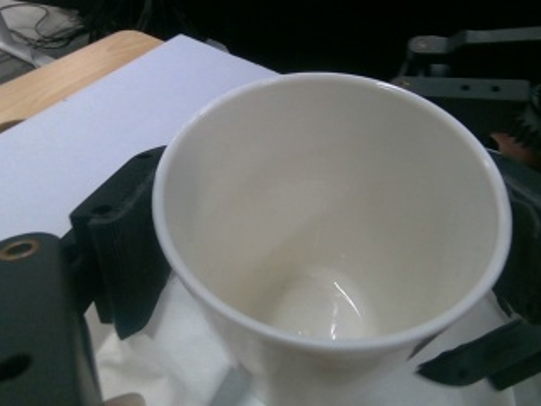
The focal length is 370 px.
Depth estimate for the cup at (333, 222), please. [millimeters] The range from the camera to the cup at (333, 222) is 135 millimeters.
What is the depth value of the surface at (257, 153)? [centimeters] Seen from the camera, the surface at (257, 153) lies at a depth of 11.1 centimeters.
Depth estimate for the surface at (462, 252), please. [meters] The camera sees the surface at (462, 252) at a depth of 0.086 meters.
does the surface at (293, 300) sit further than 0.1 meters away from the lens Yes.
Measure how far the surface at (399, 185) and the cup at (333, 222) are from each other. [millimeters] In the real scene, the surface at (399, 185) and the cup at (333, 222) are separated by 34 millimeters, point to point.
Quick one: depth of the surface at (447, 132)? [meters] From the lens, the surface at (447, 132) is about 0.089 meters away.
